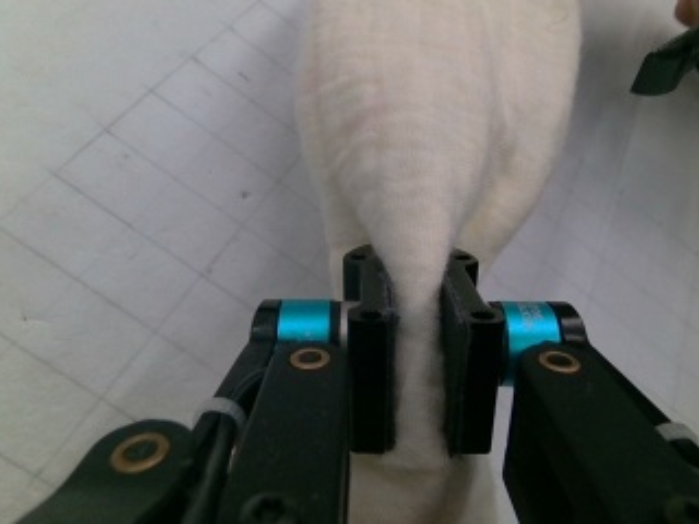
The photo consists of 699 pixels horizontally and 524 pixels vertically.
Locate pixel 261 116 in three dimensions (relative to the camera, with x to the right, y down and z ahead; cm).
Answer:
(-2.9, -4.8, 15.8)

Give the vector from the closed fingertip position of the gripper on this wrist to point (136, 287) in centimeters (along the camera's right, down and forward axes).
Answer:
(-6.8, -0.1, 1.3)

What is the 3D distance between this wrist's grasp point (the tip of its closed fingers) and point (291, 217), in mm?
51

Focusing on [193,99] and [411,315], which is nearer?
[411,315]

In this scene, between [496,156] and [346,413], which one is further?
[496,156]

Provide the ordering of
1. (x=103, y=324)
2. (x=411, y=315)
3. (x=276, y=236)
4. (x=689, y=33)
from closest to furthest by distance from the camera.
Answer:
(x=411, y=315)
(x=103, y=324)
(x=276, y=236)
(x=689, y=33)

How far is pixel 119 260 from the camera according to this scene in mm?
127

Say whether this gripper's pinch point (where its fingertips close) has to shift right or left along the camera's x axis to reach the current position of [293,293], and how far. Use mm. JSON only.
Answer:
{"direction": "left", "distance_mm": 29}

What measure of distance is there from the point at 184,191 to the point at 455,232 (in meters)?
0.083

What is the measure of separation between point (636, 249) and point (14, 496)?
22.7cm

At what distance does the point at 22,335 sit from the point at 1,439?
2.3 cm

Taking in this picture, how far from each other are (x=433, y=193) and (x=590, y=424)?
0.054 m

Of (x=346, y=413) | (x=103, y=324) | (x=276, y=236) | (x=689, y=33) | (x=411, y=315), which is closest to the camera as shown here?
(x=346, y=413)

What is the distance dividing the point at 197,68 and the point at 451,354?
12.7 centimetres

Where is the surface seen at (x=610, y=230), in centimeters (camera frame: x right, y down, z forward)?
(11.2, -1.4, 20.0)

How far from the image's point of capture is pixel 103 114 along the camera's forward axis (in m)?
0.139

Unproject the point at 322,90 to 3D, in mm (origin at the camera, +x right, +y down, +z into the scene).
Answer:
(-6, -38, 106)

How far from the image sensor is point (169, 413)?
0.118 metres

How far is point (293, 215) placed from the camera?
5.89 inches

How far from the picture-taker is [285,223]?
0.484 ft

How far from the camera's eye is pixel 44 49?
140 mm

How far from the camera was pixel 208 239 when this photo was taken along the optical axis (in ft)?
0.450

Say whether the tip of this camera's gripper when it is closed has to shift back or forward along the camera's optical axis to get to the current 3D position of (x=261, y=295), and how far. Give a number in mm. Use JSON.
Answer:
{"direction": "forward", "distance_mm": 24}

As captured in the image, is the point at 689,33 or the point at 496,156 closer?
the point at 496,156

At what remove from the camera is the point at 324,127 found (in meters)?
0.104

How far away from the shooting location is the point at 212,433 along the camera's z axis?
62 millimetres

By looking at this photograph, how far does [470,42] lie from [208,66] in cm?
9.1
